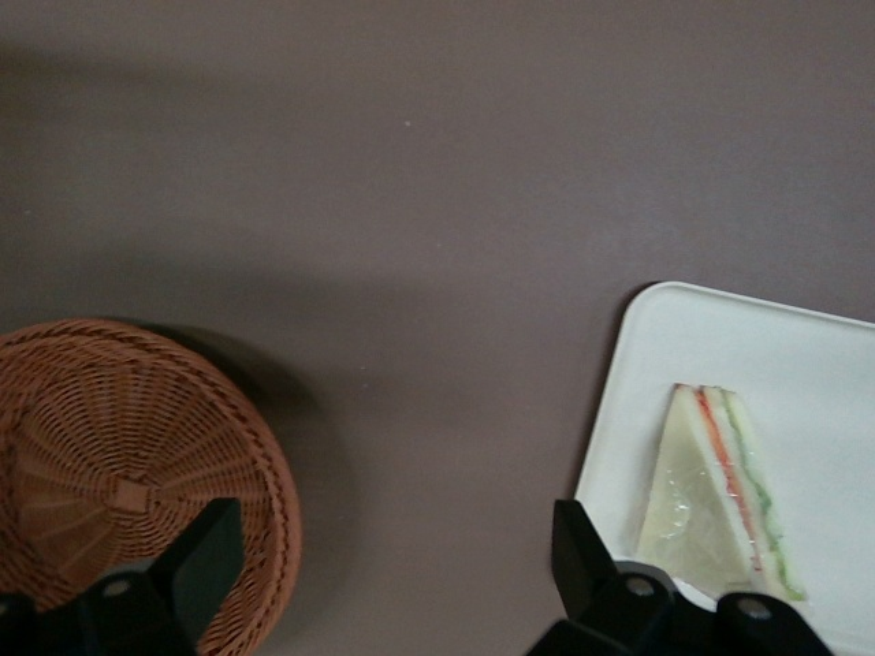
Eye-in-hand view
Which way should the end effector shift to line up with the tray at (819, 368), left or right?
Right.
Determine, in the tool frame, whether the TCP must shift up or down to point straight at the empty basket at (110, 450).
Down.
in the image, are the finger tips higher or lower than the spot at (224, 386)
Lower.
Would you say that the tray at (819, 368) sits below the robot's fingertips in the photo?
No.
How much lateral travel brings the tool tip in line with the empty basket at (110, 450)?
0.246 m to the left.
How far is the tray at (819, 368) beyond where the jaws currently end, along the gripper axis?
0.228 m.
